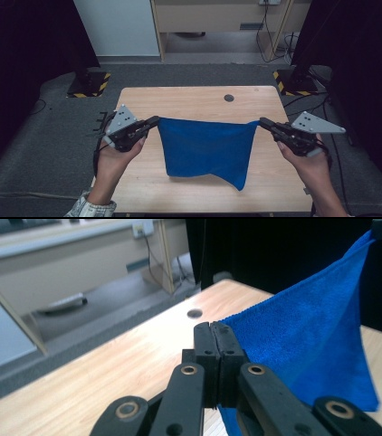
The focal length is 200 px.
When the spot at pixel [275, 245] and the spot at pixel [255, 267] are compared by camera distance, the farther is the spot at pixel [255, 267].
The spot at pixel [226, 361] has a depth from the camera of 0.08 meters.
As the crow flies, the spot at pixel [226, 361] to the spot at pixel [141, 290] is 2.07 meters.
